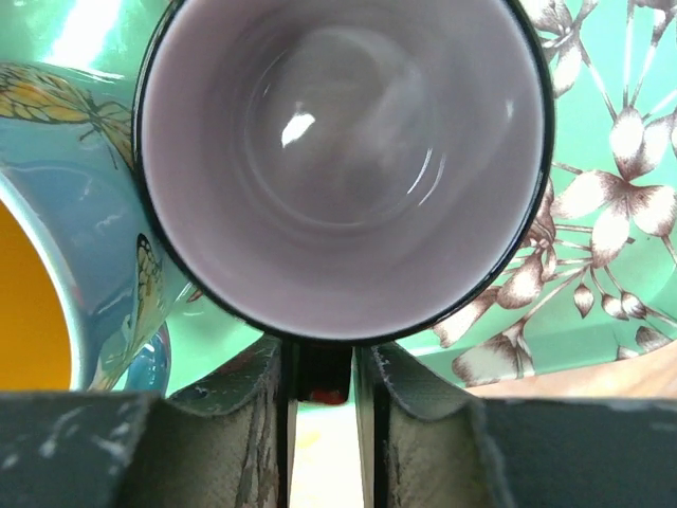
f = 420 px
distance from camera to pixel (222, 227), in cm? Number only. 10.6
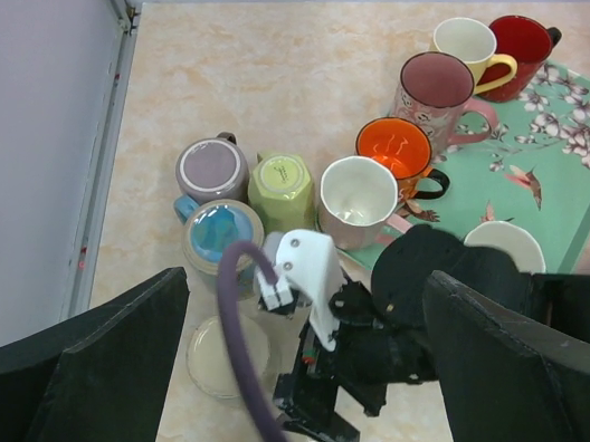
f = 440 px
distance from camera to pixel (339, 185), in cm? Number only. 48.0
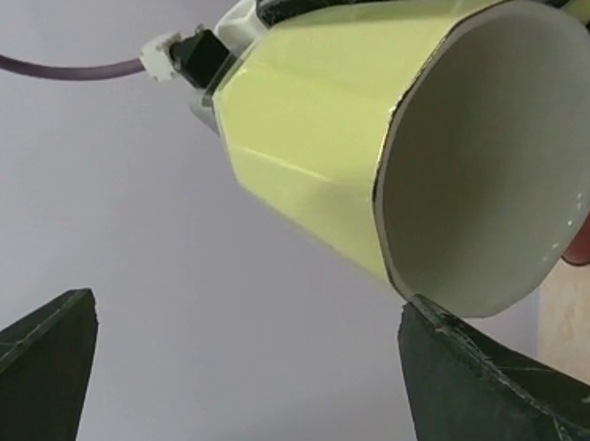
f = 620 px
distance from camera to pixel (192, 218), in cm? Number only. 73.6
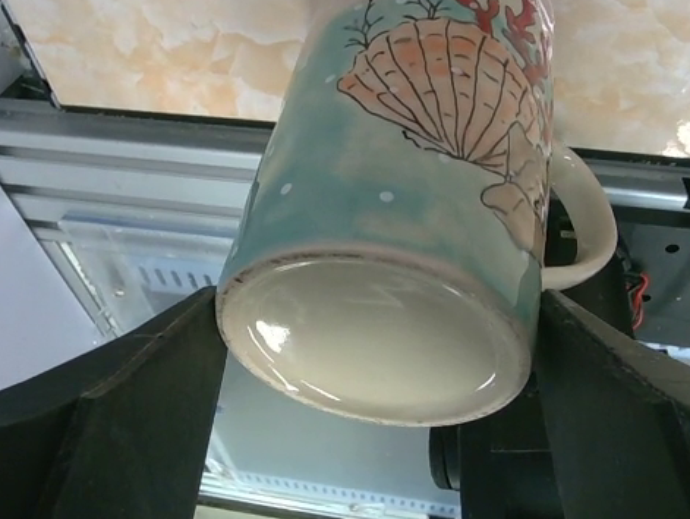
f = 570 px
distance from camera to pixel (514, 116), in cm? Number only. 13.6
